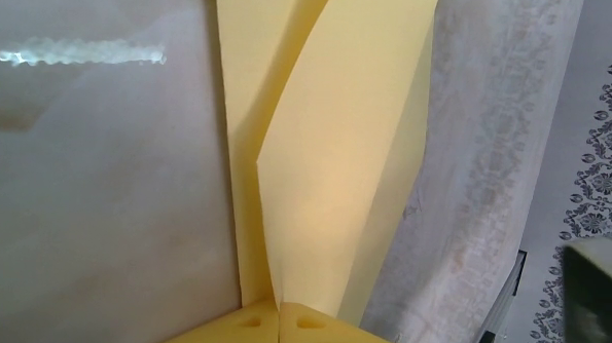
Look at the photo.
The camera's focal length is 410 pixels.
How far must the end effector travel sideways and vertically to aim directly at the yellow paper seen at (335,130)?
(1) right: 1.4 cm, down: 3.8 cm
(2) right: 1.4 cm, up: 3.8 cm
(2)
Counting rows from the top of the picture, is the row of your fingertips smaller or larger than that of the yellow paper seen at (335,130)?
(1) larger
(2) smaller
(1)
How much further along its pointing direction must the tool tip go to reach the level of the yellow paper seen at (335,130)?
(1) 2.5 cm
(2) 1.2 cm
(1)
